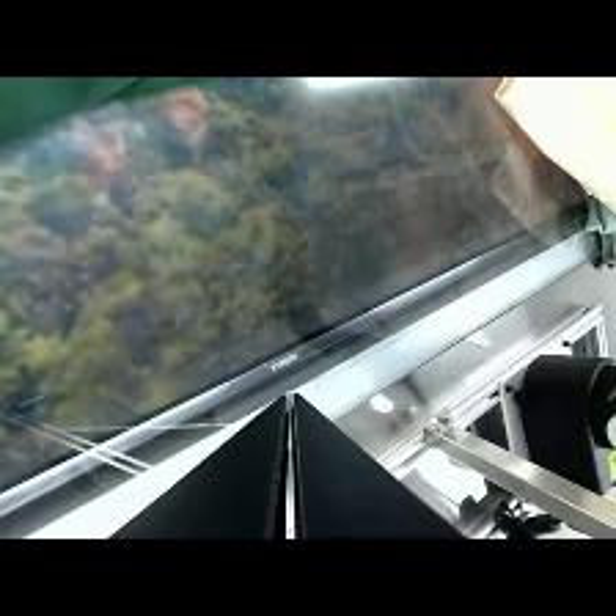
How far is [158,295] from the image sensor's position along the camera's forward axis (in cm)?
44.1

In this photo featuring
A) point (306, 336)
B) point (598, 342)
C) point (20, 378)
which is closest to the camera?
point (20, 378)

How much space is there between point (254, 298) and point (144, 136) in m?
0.140

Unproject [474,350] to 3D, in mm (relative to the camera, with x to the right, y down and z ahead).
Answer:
(187, 32, 660)

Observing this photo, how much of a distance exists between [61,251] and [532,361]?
50.3 centimetres

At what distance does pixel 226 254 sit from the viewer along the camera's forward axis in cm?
47.4

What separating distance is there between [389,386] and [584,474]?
237mm

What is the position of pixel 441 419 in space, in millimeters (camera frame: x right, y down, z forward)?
(140, 92, 600)

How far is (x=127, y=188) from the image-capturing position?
42.1 centimetres

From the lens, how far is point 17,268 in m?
0.380

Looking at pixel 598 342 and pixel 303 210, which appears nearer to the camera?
pixel 303 210

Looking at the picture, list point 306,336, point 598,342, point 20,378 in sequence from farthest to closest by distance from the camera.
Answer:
point 598,342 → point 306,336 → point 20,378

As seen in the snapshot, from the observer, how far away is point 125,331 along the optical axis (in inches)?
16.82

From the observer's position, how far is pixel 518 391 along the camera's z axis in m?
0.677

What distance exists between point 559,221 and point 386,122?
0.317 metres

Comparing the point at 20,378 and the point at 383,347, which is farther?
the point at 383,347

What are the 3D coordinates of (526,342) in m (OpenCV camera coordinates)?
(0.260, 0.026, 0.717)

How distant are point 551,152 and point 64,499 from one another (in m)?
0.610

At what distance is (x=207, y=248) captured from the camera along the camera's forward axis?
18.25 inches

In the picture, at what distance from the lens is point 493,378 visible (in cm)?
66.3

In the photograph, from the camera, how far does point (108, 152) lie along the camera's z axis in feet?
1.347

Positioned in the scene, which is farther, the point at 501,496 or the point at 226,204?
the point at 501,496

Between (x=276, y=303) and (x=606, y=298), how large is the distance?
543 mm
